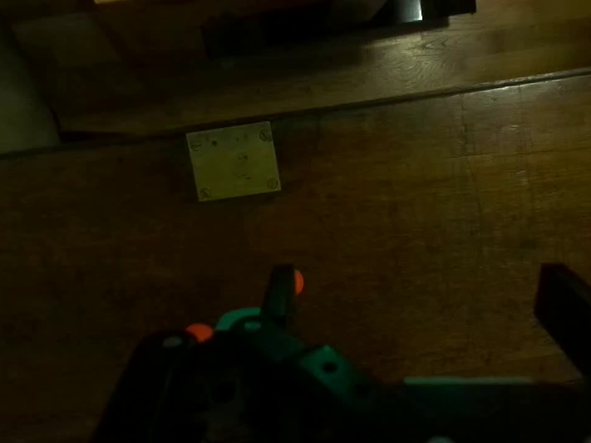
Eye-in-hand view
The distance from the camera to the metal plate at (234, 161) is 17 inches.
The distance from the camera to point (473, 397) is 4 inches.
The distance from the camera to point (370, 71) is 42 inches.
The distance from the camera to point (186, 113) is 44 inches.
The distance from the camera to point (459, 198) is 17 inches.
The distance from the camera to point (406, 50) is 42 inches.
